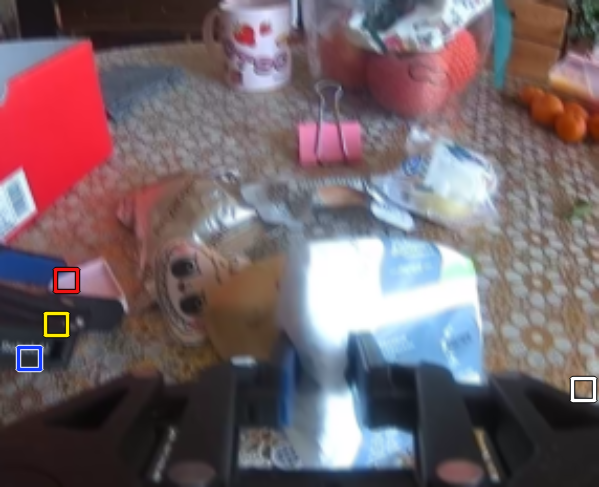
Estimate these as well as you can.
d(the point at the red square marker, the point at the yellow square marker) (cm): 9.7
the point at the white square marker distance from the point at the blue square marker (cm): 25.7
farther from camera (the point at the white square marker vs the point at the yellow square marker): point at the white square marker
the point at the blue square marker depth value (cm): 14.5
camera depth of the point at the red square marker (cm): 24.9
